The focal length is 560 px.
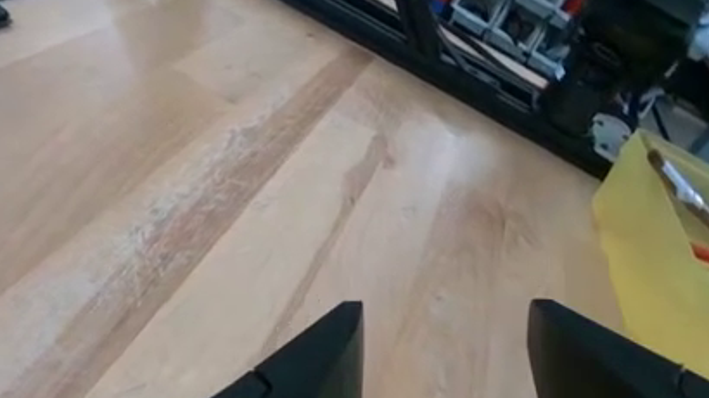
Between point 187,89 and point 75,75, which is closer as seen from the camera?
point 75,75

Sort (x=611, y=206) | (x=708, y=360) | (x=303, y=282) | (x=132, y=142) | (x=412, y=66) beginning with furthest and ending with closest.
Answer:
1. (x=412, y=66)
2. (x=611, y=206)
3. (x=708, y=360)
4. (x=132, y=142)
5. (x=303, y=282)

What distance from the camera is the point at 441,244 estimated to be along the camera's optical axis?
0.331 metres

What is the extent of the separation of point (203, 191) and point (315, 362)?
221 millimetres

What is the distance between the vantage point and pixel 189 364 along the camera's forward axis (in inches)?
8.31

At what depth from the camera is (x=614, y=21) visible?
0.422 meters

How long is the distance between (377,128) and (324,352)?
33.3 centimetres

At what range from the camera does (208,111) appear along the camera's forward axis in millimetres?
338

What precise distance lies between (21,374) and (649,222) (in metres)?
0.362

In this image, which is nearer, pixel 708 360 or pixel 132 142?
pixel 132 142

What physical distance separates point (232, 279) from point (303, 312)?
0.113 feet

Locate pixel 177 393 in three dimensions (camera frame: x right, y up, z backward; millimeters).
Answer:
(-63, -69, -201)

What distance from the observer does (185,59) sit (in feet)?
1.215

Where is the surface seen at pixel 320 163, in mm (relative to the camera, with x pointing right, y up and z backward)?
(-20, 21, -344)

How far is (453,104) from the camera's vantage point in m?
0.489

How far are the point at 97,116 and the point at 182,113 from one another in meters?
0.046

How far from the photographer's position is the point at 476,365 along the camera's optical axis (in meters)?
0.267

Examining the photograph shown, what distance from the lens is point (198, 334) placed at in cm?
22.2

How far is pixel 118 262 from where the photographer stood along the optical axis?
233 millimetres

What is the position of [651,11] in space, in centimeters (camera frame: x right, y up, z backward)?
(22.1, 14.0, -40.8)

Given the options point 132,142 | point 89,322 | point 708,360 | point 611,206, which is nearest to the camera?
point 89,322

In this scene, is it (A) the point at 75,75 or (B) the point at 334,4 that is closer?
(A) the point at 75,75

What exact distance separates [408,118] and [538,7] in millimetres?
1787
